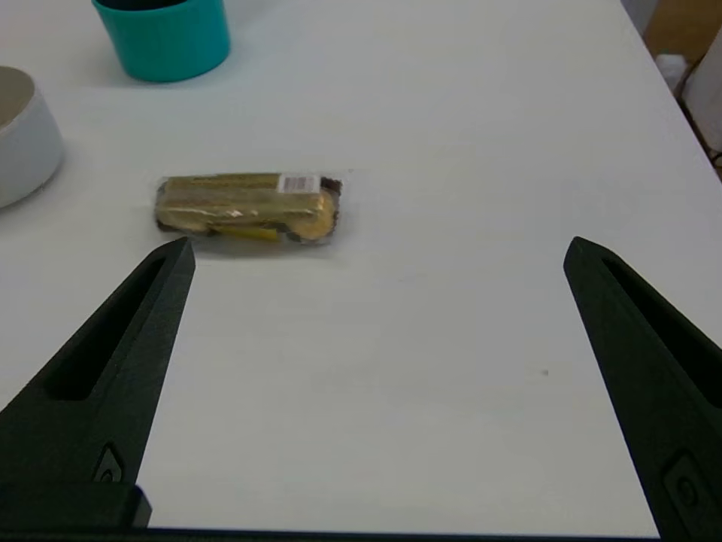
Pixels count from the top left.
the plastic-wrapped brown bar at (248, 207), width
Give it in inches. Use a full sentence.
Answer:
In reality, the plastic-wrapped brown bar at (248, 207) is 1.6 inches wide.
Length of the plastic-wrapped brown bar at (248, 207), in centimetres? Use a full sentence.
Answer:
The real-world length of the plastic-wrapped brown bar at (248, 207) comes to approximately 11.3 centimetres.
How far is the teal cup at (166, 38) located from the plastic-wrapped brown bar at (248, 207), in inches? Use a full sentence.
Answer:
A straight line from the teal cup at (166, 38) to the plastic-wrapped brown bar at (248, 207) would be 8.6 inches long.
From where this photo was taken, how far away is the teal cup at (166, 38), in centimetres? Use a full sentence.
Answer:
Measured from the camera, the teal cup at (166, 38) is 41.2 centimetres away.
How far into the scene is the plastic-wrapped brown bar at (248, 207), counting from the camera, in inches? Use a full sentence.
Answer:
The plastic-wrapped brown bar at (248, 207) is at a depth of 11.7 inches.
